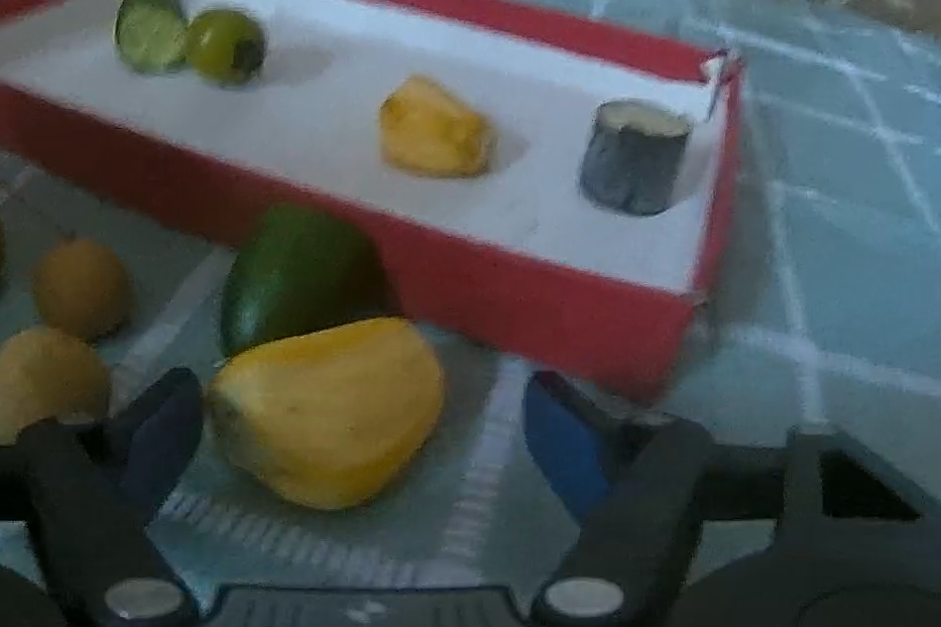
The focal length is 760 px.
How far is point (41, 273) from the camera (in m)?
0.183
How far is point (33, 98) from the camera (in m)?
0.231
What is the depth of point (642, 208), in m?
0.248
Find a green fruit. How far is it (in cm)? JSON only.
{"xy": [305, 272], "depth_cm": 17.9}
